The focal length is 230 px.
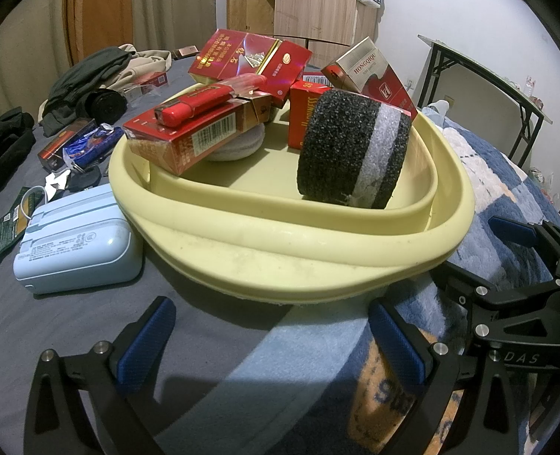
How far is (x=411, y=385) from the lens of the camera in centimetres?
5.8

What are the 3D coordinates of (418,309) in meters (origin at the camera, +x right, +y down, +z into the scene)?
(0.077, 0.044, 0.106)

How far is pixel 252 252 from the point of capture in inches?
2.83

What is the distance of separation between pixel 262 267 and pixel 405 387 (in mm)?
70

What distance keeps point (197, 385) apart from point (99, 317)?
0.069 metres

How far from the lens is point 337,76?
13.1 centimetres

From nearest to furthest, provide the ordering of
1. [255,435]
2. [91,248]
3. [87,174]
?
[255,435], [91,248], [87,174]

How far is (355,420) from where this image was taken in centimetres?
7.1

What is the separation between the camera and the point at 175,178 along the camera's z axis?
10.4cm

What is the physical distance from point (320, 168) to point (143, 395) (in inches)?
5.12

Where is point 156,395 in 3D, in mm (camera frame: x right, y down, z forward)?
(-56, 76, 74)

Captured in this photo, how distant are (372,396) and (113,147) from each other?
30.6 centimetres

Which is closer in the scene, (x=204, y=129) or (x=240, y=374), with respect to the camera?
(x=240, y=374)

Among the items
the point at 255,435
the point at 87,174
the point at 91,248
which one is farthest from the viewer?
the point at 87,174

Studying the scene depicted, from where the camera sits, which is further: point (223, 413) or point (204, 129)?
point (204, 129)

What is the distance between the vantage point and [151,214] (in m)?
0.080

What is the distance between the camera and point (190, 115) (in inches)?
3.96

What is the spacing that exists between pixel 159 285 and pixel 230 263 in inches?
2.61

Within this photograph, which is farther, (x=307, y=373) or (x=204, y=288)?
(x=204, y=288)

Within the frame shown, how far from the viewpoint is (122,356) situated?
56mm

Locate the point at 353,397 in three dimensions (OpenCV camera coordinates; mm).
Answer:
(34, 75, 79)

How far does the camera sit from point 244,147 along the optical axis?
0.151 metres

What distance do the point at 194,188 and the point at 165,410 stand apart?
0.104 m
